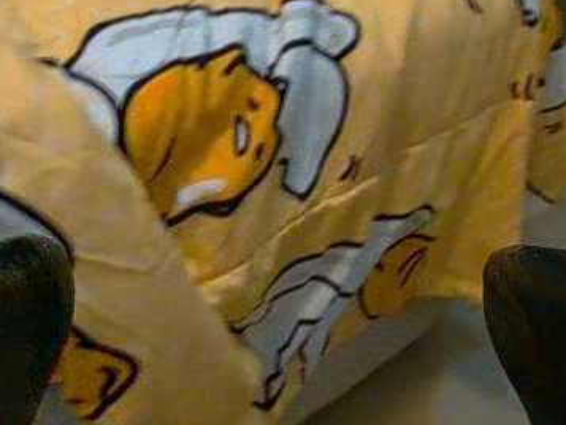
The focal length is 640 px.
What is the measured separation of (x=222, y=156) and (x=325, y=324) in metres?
0.227

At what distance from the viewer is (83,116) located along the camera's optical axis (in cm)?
33.0

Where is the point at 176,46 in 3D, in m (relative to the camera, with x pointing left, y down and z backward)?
(0.070, -0.108, -0.418)

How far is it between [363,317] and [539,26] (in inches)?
13.67

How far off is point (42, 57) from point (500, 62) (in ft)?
1.461

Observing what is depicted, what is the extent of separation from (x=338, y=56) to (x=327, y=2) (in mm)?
44

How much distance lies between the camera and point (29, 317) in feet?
0.275

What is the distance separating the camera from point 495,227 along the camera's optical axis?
71.2 cm

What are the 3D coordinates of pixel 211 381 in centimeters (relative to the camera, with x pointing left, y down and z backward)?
(4.9, 11.3, -43.0)

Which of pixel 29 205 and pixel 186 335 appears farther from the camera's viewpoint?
pixel 186 335

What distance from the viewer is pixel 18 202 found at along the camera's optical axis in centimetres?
31.5

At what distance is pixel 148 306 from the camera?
14.25 inches

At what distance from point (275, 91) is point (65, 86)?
168 mm

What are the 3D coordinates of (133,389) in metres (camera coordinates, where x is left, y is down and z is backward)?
(0.090, 0.106, -0.381)

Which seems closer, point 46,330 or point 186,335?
point 46,330

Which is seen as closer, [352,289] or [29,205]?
[29,205]

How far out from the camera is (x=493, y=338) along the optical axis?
0.350 ft

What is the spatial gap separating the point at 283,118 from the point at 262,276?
12.1cm

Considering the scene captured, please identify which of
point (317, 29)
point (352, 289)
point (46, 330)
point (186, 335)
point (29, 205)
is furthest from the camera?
point (352, 289)

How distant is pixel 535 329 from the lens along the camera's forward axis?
0.092 m

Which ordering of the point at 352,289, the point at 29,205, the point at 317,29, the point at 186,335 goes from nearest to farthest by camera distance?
the point at 29,205, the point at 186,335, the point at 317,29, the point at 352,289

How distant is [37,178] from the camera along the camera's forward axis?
31.5 cm

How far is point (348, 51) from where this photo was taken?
49.9cm
